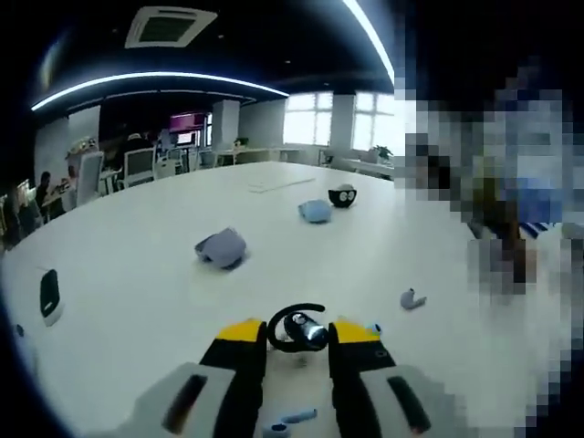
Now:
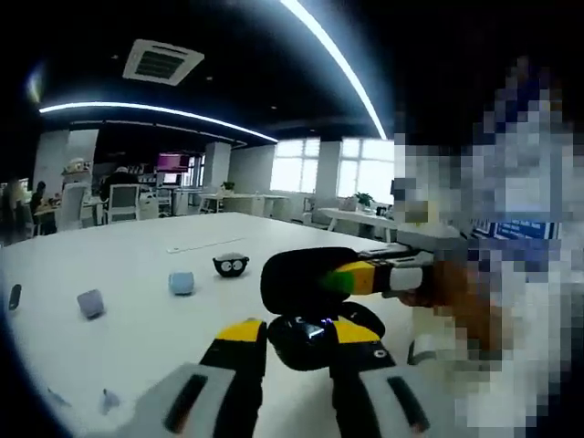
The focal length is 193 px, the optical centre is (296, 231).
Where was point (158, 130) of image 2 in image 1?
[162, 96]
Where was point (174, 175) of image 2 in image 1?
[189, 135]
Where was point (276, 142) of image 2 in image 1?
[286, 96]
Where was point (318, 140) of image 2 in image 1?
[330, 93]
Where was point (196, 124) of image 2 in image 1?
[203, 84]
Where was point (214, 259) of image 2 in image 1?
[331, 189]
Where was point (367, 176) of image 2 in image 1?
[382, 130]
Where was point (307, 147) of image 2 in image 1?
[319, 100]
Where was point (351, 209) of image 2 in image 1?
[373, 161]
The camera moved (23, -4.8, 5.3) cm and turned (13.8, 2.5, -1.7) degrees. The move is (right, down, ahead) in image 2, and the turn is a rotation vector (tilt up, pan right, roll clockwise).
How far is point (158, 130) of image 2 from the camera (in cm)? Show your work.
Same point in image 1: (162, 96)
Lens distortion: too large to triangulate
Estimated depth ~ 393.5 cm
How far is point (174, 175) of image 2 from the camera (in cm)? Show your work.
Same point in image 1: (189, 135)
Lens distortion: too large to triangulate
Estimated depth ~ 271.1 cm
